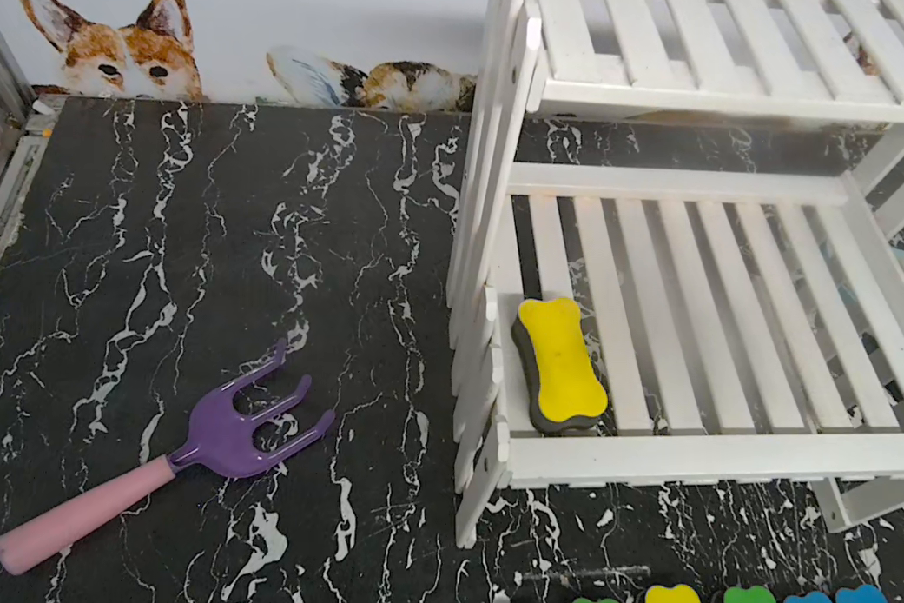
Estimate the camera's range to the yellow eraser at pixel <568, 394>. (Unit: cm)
30 cm
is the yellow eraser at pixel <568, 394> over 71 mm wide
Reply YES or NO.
NO
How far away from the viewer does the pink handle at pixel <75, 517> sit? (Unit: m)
0.37 m
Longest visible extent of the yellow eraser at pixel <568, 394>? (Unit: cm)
7 cm
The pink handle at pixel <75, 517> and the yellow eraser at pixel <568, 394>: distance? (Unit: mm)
318 mm
